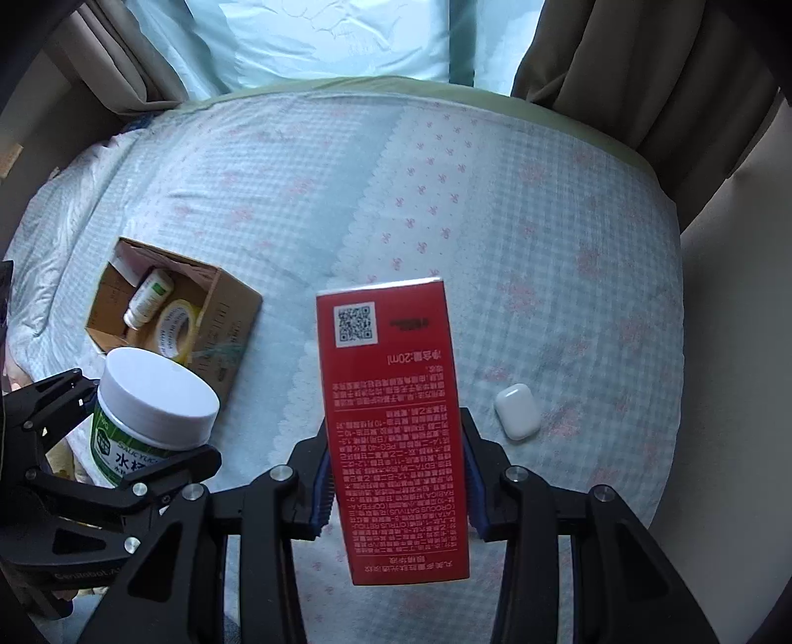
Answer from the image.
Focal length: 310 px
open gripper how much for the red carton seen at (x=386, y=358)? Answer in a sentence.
A gripper closing on the red carton seen at (x=386, y=358) needs an opening of about 4.0 centimeters.
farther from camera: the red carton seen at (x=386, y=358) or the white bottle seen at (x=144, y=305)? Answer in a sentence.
Of the red carton seen at (x=386, y=358) and the white bottle seen at (x=144, y=305), the one sitting further away is the white bottle.
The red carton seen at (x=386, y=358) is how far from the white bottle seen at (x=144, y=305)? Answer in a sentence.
The real-world distance between the white bottle seen at (x=144, y=305) and the red carton seen at (x=386, y=358) is approximately 48.9 centimeters.
